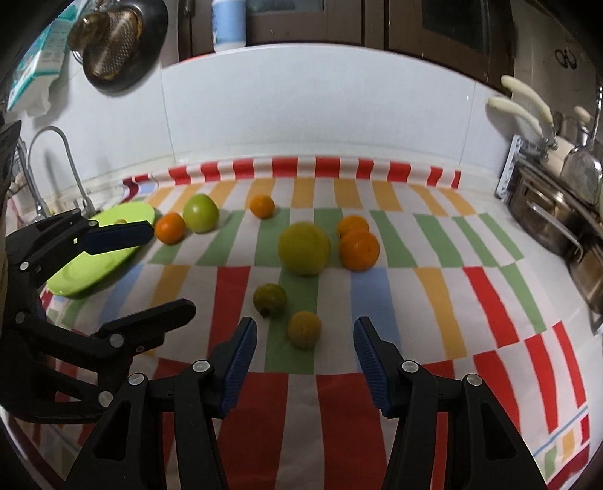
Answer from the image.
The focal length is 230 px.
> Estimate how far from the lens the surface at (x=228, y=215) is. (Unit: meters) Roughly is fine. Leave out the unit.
0.31
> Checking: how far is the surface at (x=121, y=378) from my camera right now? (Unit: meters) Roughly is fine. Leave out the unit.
0.07
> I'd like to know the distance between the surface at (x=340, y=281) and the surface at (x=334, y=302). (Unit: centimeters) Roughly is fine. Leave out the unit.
3
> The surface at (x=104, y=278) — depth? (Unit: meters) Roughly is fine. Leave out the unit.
0.22
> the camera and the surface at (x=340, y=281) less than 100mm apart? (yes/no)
No.
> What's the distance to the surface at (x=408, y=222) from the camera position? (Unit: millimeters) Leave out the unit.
300
